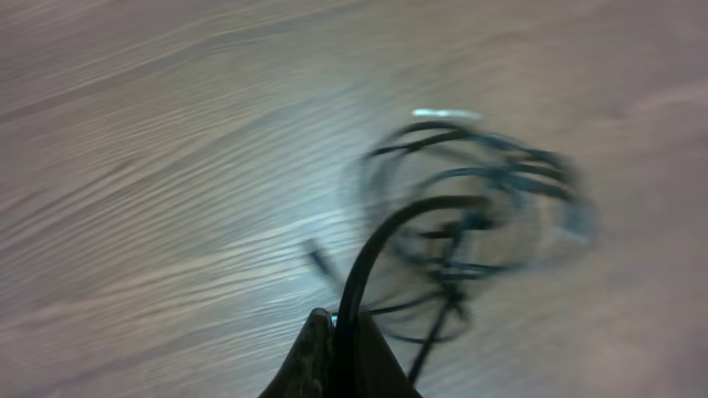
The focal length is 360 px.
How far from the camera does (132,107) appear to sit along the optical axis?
38.3cm

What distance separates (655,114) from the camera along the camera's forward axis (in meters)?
0.384

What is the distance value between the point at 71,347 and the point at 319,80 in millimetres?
374

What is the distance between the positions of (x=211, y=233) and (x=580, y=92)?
421 millimetres

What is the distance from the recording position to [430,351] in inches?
14.16

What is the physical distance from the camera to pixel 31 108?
38.3 centimetres

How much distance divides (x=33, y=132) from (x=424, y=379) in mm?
484

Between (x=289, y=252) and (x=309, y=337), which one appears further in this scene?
(x=289, y=252)

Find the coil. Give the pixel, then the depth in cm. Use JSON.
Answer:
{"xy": [476, 221], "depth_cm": 37.2}

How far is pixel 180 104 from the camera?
383 millimetres

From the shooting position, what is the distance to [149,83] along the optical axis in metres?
0.386

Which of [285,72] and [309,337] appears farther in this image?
[285,72]

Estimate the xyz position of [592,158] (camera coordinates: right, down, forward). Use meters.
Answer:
(0.257, -0.041, 0.379)

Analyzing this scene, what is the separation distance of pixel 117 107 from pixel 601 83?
1.720 feet

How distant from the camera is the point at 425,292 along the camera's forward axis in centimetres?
36.5

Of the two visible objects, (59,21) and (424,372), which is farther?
(59,21)

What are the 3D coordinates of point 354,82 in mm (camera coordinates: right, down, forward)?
(4, -124, 386)

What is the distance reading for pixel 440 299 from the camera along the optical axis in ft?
1.196
